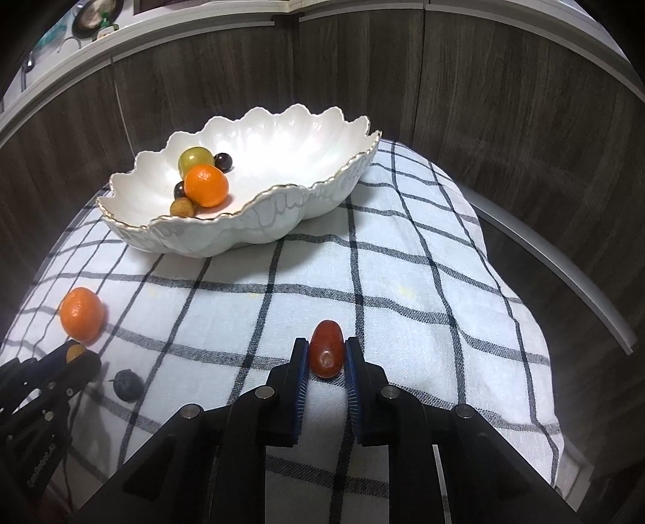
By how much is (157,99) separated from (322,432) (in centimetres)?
63.1

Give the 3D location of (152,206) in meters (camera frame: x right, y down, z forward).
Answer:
(-0.193, -0.079, 0.220)

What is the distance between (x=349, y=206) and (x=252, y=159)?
0.548 feet

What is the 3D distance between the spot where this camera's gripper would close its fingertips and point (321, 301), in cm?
3.5

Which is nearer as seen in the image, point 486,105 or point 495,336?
point 495,336

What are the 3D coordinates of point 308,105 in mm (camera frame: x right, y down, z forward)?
(-43, -445, 533)

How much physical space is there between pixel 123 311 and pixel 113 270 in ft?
0.223

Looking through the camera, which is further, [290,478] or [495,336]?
[495,336]

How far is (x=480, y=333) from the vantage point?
12.8cm

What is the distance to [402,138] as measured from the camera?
404 millimetres

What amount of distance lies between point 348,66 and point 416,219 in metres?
0.423

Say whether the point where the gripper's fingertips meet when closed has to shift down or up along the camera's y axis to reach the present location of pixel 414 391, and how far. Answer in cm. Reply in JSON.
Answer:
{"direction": "down", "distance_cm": 2.2}

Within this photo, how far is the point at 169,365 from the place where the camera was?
12.6cm

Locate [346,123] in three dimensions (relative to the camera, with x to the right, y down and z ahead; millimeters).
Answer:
(25, -177, 247)

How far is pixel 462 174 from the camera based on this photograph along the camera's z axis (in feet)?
1.155

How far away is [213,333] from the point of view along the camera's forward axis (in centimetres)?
14.3

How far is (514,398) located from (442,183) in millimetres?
249

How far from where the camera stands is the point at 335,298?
0.157 m

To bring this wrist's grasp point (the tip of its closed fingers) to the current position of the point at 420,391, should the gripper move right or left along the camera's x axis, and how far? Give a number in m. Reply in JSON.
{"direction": "right", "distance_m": 0.048}

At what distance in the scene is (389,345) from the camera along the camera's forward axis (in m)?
0.133

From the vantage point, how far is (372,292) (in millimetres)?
158

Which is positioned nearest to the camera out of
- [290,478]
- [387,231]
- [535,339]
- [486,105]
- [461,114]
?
[290,478]

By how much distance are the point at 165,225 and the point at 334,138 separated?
22.1 centimetres

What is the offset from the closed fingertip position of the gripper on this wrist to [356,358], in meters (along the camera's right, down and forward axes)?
(0.012, -0.003, -0.030)

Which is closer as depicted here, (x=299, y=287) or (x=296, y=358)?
(x=296, y=358)

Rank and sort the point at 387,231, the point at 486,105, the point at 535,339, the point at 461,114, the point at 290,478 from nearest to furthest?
the point at 290,478
the point at 535,339
the point at 387,231
the point at 486,105
the point at 461,114

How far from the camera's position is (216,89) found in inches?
16.38
